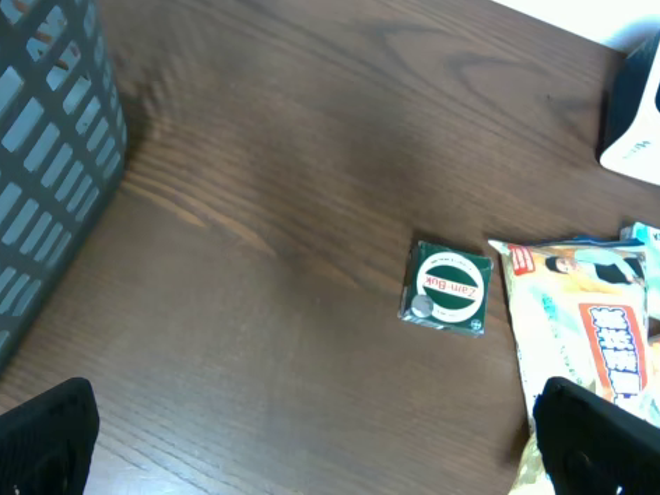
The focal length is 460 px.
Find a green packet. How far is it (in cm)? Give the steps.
Pixel: (446, 273)
Endpoints: (405, 280), (485, 296)
Apparent span = sqrt((485 - 405)**2 + (296 - 280)**2) = 82 px
Real span ~ 6.3 cm
Depth = focal length * real span / apparent span = 460 * 6.3 / 82 = 35.3 cm
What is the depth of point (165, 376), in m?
0.340
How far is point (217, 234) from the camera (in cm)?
37.7
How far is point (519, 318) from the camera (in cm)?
35.7
